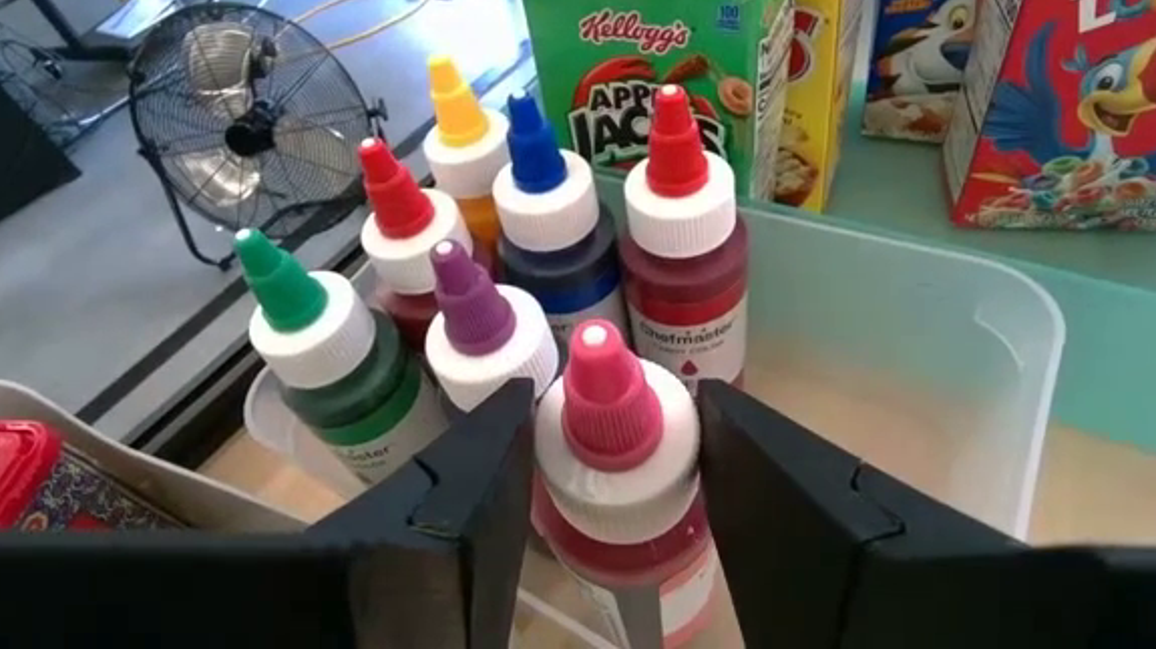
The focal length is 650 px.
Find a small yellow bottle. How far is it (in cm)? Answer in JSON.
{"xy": [463, 147], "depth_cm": 18.8}
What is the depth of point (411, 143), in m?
1.92
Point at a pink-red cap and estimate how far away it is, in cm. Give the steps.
Pixel: (612, 418)
Endpoints: (613, 324), (613, 471)
Size in the image = 471 - 324 = 147 px
Physical size ≈ 2.2 cm
Depth = focal length · physical size / size in the image = 650 · 2.2 / 147 = 9.7 cm
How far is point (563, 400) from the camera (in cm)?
10.1
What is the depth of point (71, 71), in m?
2.70
